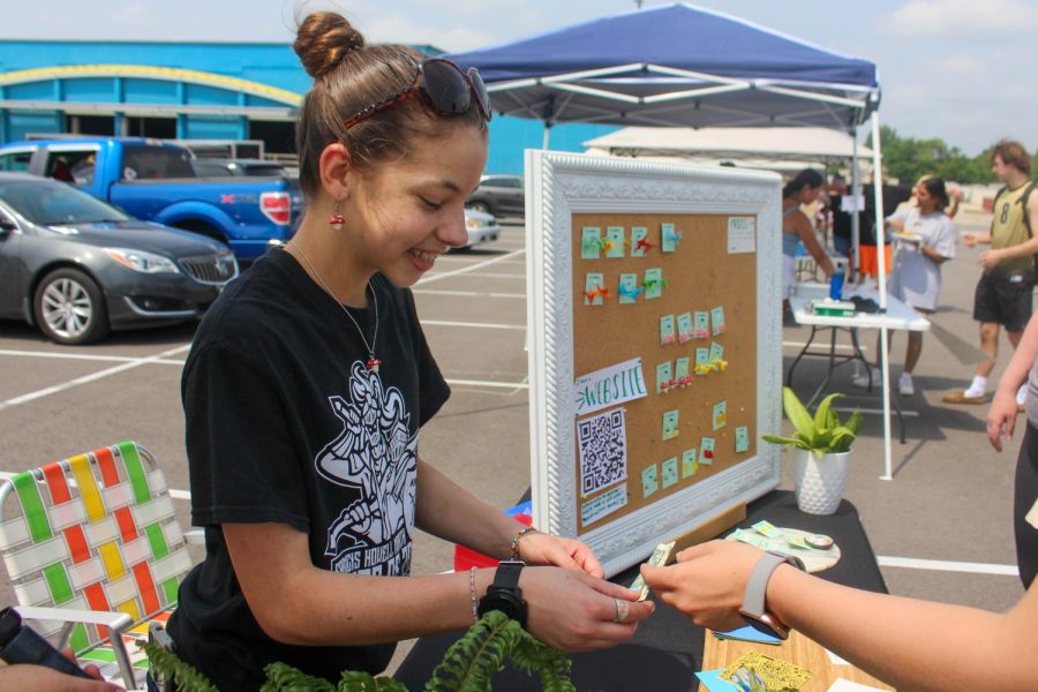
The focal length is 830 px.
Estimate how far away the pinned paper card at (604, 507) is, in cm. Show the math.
Opposite edges: (580, 516), (627, 493)
Actual size ≈ 11.8 cm
Size in pixels = √((627 - 580)² + (516 - 493)²) = 52 px
Depth = focal length × actual size / size in pixels = 830 × 11.8 / 52 = 188.3 cm
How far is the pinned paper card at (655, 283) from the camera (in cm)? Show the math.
Opposite edges: (654, 267), (654, 298)
Actual size ≈ 7.5 cm
Size in pixels = 298 - 267 = 31 px
Depth = focal length × actual size / size in pixels = 830 × 7.5 / 31 = 200.8 cm
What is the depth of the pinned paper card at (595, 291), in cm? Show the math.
Opposite edges: (597, 272), (597, 305)
Actual size ≈ 7.3 cm
Size in pixels = 305 - 272 = 33 px
Depth = focal length × actual size / size in pixels = 830 × 7.3 / 33 = 183.6 cm
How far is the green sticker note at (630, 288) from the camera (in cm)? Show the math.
Opposite edges: (630, 272), (630, 304)
Actual size ≈ 7.3 cm
Size in pixels = 304 - 272 = 32 px
Depth = focal length × actual size / size in pixels = 830 × 7.3 / 32 = 189.3 cm
